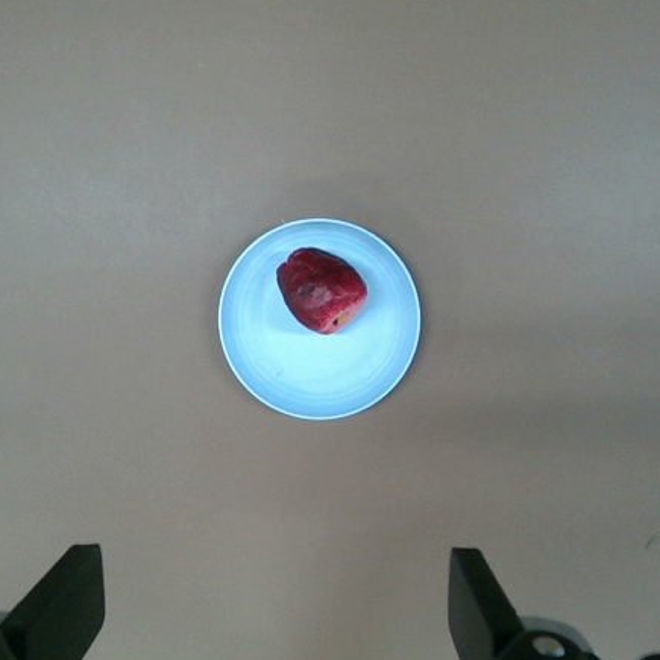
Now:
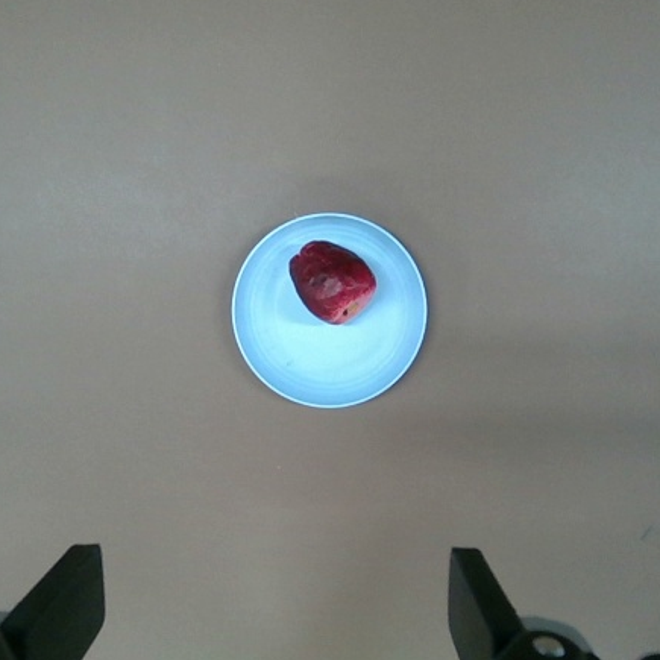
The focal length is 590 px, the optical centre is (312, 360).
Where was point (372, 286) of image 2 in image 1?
[363, 294]
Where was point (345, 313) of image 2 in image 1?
[335, 322]
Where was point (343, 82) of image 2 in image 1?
[330, 82]
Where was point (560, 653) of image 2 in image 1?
on the gripper
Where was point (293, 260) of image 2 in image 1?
[280, 268]
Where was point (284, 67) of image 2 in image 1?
[268, 67]
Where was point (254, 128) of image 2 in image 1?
[237, 131]
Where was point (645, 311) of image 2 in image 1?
[647, 315]
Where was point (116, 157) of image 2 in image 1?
[95, 163]
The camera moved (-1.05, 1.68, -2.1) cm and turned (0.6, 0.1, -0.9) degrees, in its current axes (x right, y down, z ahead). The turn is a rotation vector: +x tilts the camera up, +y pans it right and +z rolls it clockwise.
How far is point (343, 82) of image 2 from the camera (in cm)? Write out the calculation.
In image 1: (330, 82)
Lens distortion: small
With the camera's turn undone = (330, 82) rotated by (-0.6, -0.1, 0.9) degrees = (333, 90)
Disparity in x = 333 − 343 = -10 px
Pixels from centre = 333 − 312 = 21 px
Depth = (focal length × move right − pixels from centre × move ahead) ÷ disparity = (590 × (-1.05) − 21 × (-2.1)) ÷ (-10) = (-619.5 − (-44.1)) ÷ (-10) = -575.4 ÷ (-10) = 57.5 cm
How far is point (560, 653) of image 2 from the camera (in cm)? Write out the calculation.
In image 1: it moves with the camera, so can't triangulate
Depth ≈ 10.2 cm
